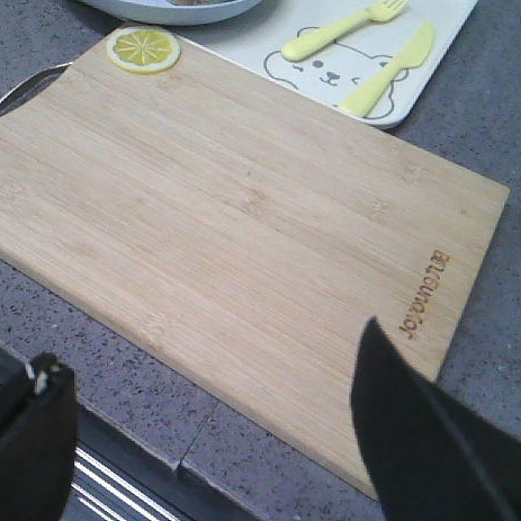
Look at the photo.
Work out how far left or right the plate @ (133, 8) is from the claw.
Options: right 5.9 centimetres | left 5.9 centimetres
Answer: left 5.9 centimetres
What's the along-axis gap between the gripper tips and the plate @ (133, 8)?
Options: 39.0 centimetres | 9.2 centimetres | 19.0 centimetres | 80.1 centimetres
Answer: 39.0 centimetres
